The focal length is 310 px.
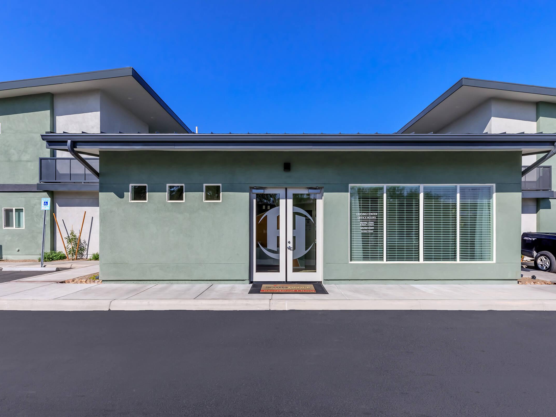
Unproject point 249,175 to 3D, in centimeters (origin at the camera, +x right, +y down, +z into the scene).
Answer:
(-84, -97, 926)

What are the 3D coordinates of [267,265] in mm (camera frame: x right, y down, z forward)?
(-314, 1705, 9350)

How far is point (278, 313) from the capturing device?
22.0ft

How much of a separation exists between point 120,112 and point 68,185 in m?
5.33

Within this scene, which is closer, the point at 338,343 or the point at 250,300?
the point at 338,343

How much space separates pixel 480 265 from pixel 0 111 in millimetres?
22706

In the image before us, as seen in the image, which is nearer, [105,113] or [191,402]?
[191,402]

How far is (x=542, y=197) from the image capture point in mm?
15360

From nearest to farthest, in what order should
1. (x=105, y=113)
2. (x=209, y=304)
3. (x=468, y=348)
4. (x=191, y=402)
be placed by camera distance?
(x=191, y=402)
(x=468, y=348)
(x=209, y=304)
(x=105, y=113)

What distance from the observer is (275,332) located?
5.58m

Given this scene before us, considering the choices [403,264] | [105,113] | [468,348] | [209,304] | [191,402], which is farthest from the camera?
[105,113]

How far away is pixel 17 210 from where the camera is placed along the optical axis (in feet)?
53.5

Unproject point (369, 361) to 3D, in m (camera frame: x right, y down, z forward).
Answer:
(1.34, 2.22, 4.48)

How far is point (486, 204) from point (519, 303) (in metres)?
3.22

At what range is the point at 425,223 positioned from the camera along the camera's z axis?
30.0ft

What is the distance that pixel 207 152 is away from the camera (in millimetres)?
9321

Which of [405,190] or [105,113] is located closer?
[405,190]

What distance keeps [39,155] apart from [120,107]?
4816mm

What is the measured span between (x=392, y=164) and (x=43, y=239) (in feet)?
40.8

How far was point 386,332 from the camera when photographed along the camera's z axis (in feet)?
18.3

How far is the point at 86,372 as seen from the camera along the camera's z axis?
4.28 meters

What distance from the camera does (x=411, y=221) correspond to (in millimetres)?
9160

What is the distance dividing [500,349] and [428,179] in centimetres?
540
